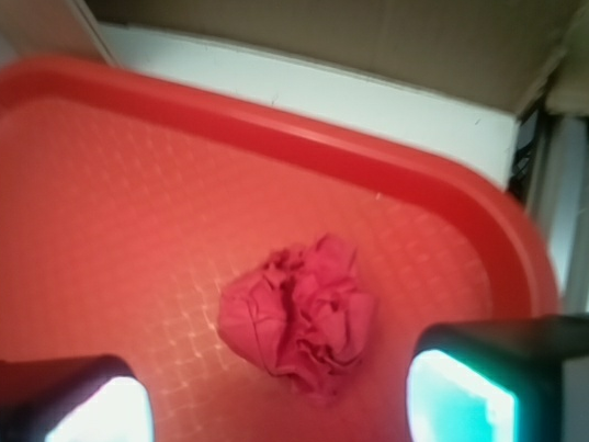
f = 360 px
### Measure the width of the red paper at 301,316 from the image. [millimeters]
The red paper at 301,316: about 42 mm.

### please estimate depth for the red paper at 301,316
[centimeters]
10.6 cm from the camera.

